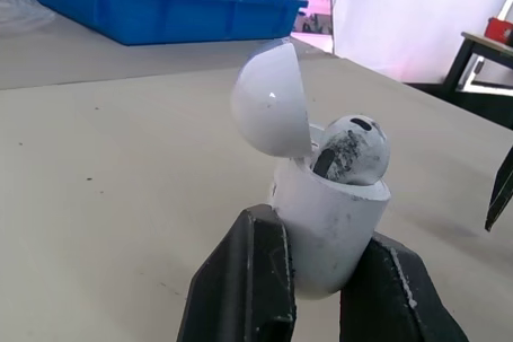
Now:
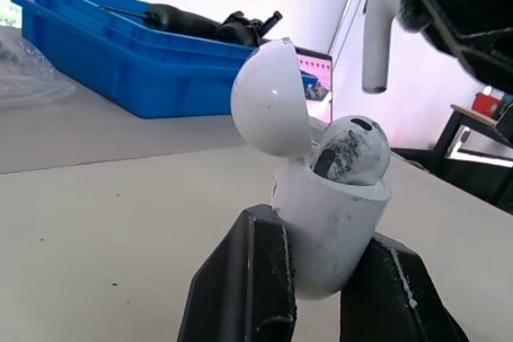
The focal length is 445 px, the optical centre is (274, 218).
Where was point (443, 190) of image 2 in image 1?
[438, 109]
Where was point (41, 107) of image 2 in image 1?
[21, 36]
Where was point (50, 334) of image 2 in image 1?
[22, 217]
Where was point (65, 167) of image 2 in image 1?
[45, 87]
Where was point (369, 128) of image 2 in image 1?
on the gripper
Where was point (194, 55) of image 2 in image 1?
out of view
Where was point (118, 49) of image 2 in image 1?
out of view
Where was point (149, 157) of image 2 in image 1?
[130, 79]
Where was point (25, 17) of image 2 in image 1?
out of view
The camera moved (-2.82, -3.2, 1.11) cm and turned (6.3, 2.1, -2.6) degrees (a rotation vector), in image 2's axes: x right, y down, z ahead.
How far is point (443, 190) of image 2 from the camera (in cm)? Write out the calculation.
Same point in image 1: (438, 109)
Lens distortion: small
Without the rotation = (438, 109) rotated by (-6.3, -2.1, 2.6) degrees = (420, 168)
Disparity in x = 420 - 443 = -23 px
Pixels from centre = 420 - 274 = 146 px
Depth = (focal length * move right - pixels from centre * move ahead) / disparity = (445 * (-2.82) - 146 * 1.11) / (-23) = (-1254.9 - 162.06) / (-23) = -1416.96 / (-23) = 61.6 cm
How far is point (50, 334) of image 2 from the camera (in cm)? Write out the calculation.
Same point in image 1: (22, 217)
Lens distortion: small
Without the rotation = (22, 217) rotated by (-6.3, -2.1, 2.6) degrees = (-2, 254)
Disparity in y = 254 - 334 = -80 px
Pixels from centre = 254 - 218 = 36 px
Depth = (focal length * move down - pixels from centre * move ahead) / disparity = (445 * (-3.2) - 36 * 1.11) / (-80) = (-1424 - 39.96) / (-80) = -1463.96 / (-80) = 18.3 cm
